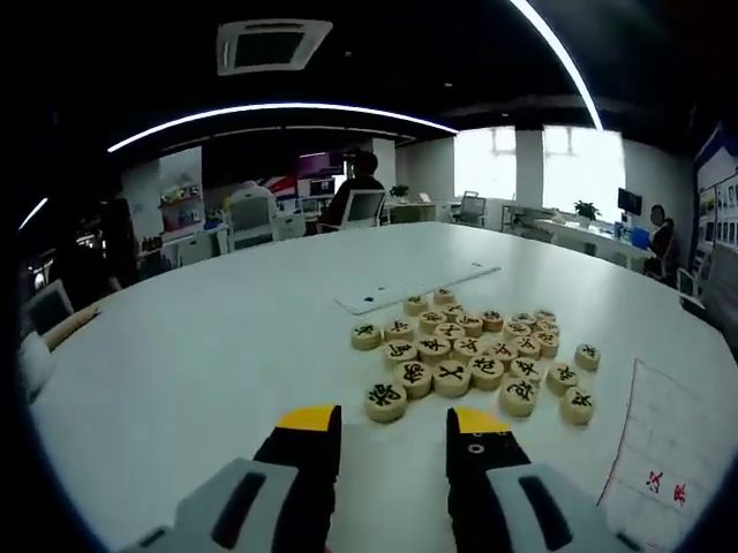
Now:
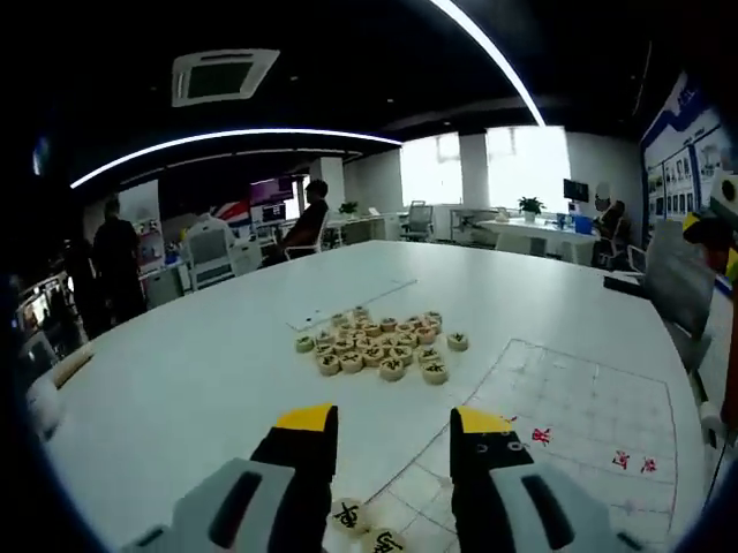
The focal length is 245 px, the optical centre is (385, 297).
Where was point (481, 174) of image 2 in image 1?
[536, 172]
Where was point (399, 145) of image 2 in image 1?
[454, 134]
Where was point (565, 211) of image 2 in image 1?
[619, 221]
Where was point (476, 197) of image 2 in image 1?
[529, 196]
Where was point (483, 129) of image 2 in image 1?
[541, 126]
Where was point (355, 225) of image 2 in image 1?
[405, 208]
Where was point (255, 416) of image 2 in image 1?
hidden
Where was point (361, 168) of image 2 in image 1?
[414, 153]
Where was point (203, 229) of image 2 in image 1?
[246, 196]
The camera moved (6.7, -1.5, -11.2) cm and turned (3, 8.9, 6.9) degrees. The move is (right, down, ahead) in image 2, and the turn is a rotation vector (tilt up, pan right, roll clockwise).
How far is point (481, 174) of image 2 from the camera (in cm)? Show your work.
Match in image 1: (536, 172)
Lens distortion: too large to triangulate
Estimated depth ≈ 414.6 cm
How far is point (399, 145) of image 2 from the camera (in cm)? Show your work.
Match in image 1: (454, 134)
Lens distortion: too large to triangulate
Estimated depth ≈ 514.3 cm
